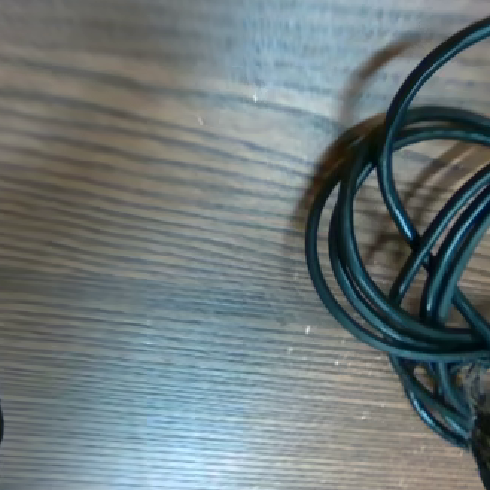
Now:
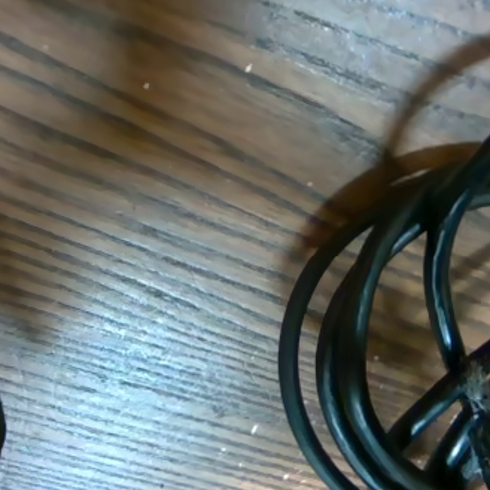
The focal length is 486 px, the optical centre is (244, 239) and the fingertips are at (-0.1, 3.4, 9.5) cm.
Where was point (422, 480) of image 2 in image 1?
[413, 319]
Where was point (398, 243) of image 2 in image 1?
[360, 177]
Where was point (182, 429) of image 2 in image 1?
[260, 339]
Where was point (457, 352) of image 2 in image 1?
[415, 237]
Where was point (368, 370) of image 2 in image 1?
[372, 270]
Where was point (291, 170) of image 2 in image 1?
[292, 151]
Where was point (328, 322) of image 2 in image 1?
[330, 235]
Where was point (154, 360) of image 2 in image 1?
[233, 292]
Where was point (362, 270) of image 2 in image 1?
[342, 198]
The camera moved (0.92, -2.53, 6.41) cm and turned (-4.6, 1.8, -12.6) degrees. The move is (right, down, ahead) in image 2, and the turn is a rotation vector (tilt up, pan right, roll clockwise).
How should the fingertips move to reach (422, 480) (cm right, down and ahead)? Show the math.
Match in image 1: (413, 319)
Lens distortion: small
Without the rotation = (413, 319) rotated by (4.6, -1.8, 12.6) degrees = (377, 311)
Shift in y = 311 - 480 = -169 px
Pixels from centre = 311 - 239 = 72 px
Depth = (focal length * move down - pixels from centre * move ahead) / shift = (486 * (-2.53) - 72 * 6.41) / (-169) = (-1229.58 - 461.52) / (-169) = -1691.1 / (-169) = 10.0 cm
Right of the camera = (x - centre x) * depth / focal length = (422 - 244) * 10.0 / 486 = 3.7 cm
Down from the camera = (y - centre y) * depth / focal length = (480 - 239) * 10.0 / 486 = 5.0 cm
Offset = (right, down, depth) - fingertips = (3.7, 5.0, 10.0) - (-0.1, 3.4, 9.5) = (3.8, 1.6, 0.5) cm
If I closed now, would that point be between the fingertips? maybe
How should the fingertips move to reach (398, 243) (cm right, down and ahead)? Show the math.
Match in image 1: (360, 177)
Lens distortion: small
Without the rotation = (360, 177) rotated by (4.6, -1.8, 12.6) degrees = (360, 163)
Shift in y = 163 - 243 = -80 px
Pixels from centre = 163 - 239 = -76 px
Depth = (focal length * move down - pixels from centre * move ahead) / shift = (486 * (-2.53) - (-76) * 6.41) / (-80) = (-1229.58 - (-487.16)) / (-80) = -742.42 / (-80) = 9.3 cm
Right of the camera = (x - centre x) * depth / focal length = (398 - 244) * 9.3 / 486 = 2.9 cm
Down from the camera = (y - centre y) * depth / focal length = (243 - 239) * 9.3 / 486 = 0.1 cm
Offset = (right, down, depth) - fingertips = (2.9, 0.1, 9.3) - (-0.1, 3.4, 9.5) = (3.0, -3.3, -0.2) cm
If I closed now, would that point be between the fingertips? no
